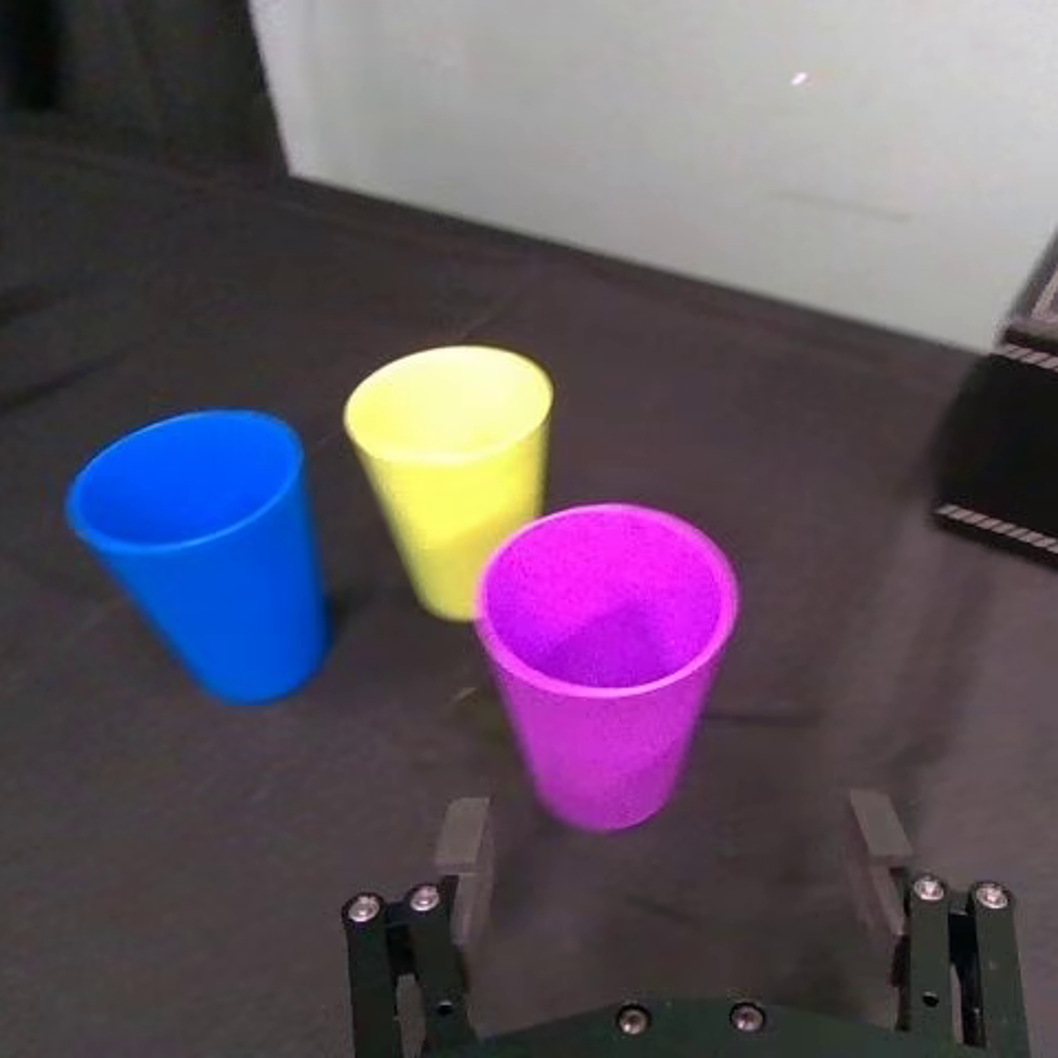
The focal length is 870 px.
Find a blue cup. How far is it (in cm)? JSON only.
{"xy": [195, 505], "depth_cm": 28.5}
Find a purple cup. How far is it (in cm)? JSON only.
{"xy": [607, 611], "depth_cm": 26.1}
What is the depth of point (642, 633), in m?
0.265
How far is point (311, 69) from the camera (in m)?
0.914
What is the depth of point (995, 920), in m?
0.145
